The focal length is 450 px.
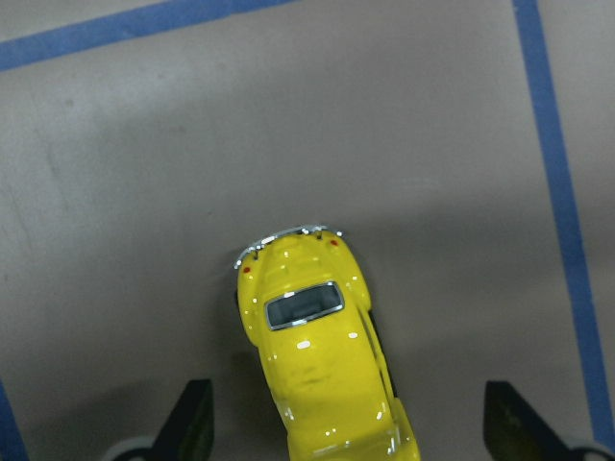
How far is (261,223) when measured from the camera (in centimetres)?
16.6

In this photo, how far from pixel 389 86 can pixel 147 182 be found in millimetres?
95

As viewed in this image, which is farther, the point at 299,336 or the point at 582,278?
the point at 582,278

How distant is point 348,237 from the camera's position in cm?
16.8

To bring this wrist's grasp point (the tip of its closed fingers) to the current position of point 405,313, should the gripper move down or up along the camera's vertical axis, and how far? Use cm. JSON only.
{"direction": "up", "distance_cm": 2.6}

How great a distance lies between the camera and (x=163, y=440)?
0.112 m

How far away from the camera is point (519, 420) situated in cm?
12.0

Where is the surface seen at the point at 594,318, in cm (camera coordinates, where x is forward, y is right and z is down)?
(17.5, 11.2, 3.4)

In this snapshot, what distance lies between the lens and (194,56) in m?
0.158

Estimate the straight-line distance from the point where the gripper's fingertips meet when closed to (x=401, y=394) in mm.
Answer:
29

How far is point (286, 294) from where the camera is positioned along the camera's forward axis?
0.139 m

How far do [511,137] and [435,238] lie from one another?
0.153ft

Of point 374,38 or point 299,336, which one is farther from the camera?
point 374,38

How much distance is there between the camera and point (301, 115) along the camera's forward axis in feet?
0.532

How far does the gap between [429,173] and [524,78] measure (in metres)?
0.049

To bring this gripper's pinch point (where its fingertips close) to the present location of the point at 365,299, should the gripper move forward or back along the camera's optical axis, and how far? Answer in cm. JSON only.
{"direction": "back", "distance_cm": 1.8}

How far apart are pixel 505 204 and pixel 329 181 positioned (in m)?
0.068

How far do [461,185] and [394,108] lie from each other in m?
0.038

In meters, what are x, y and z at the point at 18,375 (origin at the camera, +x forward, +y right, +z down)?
(0.169, -0.111, 0.055)

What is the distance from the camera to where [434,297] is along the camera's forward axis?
0.172 metres

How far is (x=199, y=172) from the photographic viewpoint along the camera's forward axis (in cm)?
16.3

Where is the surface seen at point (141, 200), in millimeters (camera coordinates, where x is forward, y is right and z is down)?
(164, -62, -12)

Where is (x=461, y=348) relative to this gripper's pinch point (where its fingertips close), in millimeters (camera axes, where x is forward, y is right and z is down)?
(14, 47, -12)

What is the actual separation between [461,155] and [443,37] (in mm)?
43

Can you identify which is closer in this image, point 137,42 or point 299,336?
point 299,336
